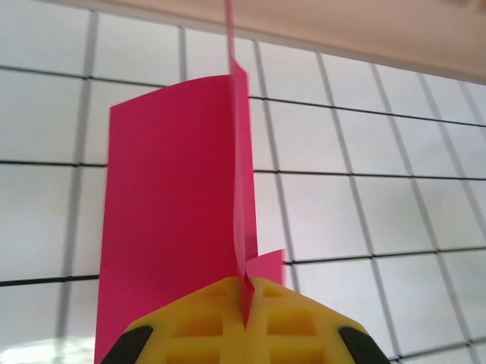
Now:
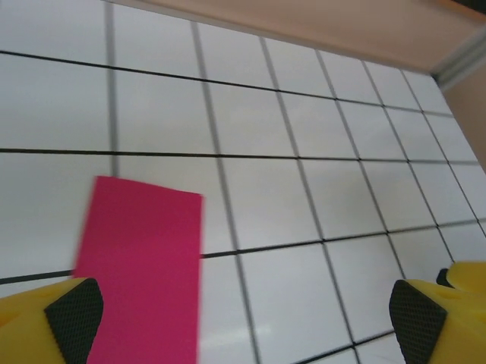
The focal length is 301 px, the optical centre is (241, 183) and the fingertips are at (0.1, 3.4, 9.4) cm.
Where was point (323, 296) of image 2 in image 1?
[372, 310]
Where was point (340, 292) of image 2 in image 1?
[389, 308]
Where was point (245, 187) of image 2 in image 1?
[301, 202]
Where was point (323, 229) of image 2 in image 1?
[374, 245]
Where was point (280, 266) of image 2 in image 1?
[331, 278]
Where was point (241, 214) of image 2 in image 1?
[296, 228]
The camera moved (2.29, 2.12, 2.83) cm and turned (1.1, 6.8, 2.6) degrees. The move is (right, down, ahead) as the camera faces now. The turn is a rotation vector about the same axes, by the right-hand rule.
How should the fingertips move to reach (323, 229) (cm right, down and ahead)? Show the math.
Same point in image 1: (374, 245)
Lens distortion: small
Corrected for the turn = (374, 245) rotated by (-1.1, -6.8, -2.6) degrees = (336, 243)
Shift in y = 243 − 229 = 14 px
Pixels from centre = 243 − 183 = 60 px
Depth = (focal length × move down − pixels from centre × move ahead) / shift = (301 × 2.12 − 60 × 2.83) / 14 = (638.12 − 169.8) / 14 = 468.32 / 14 = 33.5 cm
Right of the camera = (x − centre x) × depth / focal length = (323 − 241) × 33.5 / 301 = 9.1 cm
Down from the camera = (y − centre y) × depth / focal length = (229 − 183) × 33.5 / 301 = 5.1 cm
From the fingertips = (right, down, depth) − fingertips = (9.1, 5.1, 33.5) − (0.1, 3.4, 9.4) = (9.0, 1.7, 24.1) cm
Between the fingers? no
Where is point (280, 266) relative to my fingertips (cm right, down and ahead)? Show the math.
Same point in image 1: (331, 278)
Lens distortion: small
Corrected for the turn = (331, 278) rotated by (-1.1, -6.8, -2.6) degrees = (298, 278)
Shift in x = 298 − 280 = 18 px
Pixels from centre = 298 − 241 = 57 px
Depth = (focal length × move right − pixels from centre × move ahead) / shift = (301 × 2.29 − 57 × 2.83) / 18 = (689.29 − 161.31) / 18 = 527.98 / 18 = 29.3 cm
Right of the camera = (x − centre x) × depth / focal length = (280 − 241) × 29.3 / 301 = 3.8 cm
Down from the camera = (y − centre y) × depth / focal length = (266 − 183) × 29.3 / 301 = 8.1 cm
From the fingertips = (right, down, depth) − fingertips = (3.8, 8.1, 29.3) − (0.1, 3.4, 9.4) = (3.7, 4.7, 19.9) cm
Between the fingers? no
